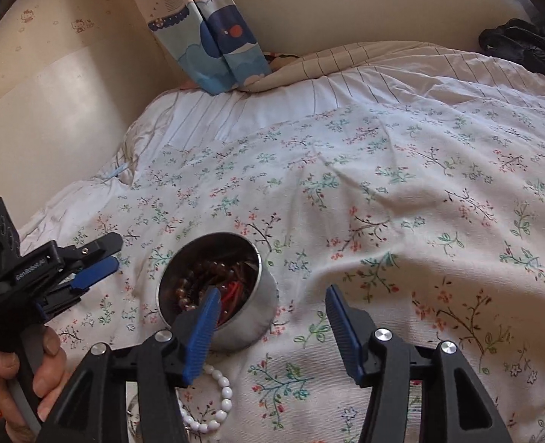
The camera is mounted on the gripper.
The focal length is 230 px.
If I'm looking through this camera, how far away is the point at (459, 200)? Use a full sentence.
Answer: The photo places the point at (459, 200) at a depth of 14.9 centimeters.
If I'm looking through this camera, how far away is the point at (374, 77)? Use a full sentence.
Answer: The photo places the point at (374, 77) at a depth of 47.7 centimeters.
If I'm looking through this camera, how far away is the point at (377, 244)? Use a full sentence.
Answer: The photo places the point at (377, 244) at a depth of 16.7 centimeters.
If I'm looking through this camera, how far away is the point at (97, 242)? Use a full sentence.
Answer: The photo places the point at (97, 242) at a depth of 14.7 centimeters.
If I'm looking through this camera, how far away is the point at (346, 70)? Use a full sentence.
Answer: The photo places the point at (346, 70) at a depth of 57.4 centimeters.
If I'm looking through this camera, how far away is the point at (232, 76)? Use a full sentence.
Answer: The photo places the point at (232, 76) at a depth of 76.9 centimeters.
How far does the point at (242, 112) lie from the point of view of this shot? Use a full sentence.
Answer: The point at (242, 112) sits 67.1 centimeters from the camera.
